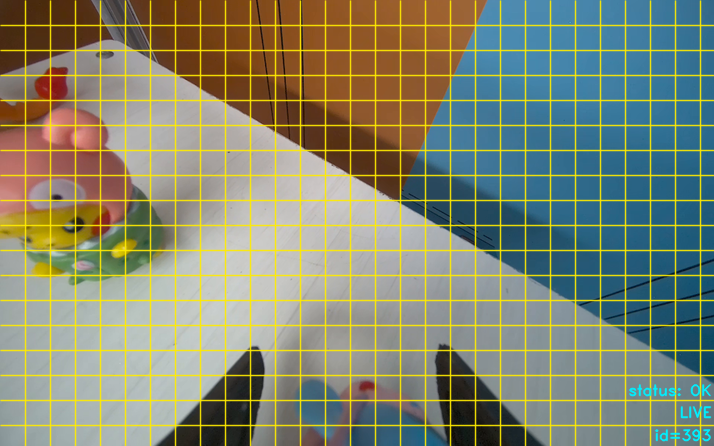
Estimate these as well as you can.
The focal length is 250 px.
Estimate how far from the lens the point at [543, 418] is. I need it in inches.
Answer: Roughly 4.3 inches.
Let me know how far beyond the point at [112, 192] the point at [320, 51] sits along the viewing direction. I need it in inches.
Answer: Roughly 9.6 inches.
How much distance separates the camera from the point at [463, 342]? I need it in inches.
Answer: Roughly 4.8 inches.
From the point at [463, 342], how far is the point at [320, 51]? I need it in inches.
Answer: Roughly 13.8 inches.
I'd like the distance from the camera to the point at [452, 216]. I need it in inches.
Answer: Roughly 16.1 inches.
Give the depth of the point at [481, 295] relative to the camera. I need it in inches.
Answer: Roughly 5.3 inches.
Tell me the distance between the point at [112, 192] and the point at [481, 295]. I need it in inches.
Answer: Roughly 6.7 inches.
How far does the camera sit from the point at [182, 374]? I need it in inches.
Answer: Roughly 4.0 inches.
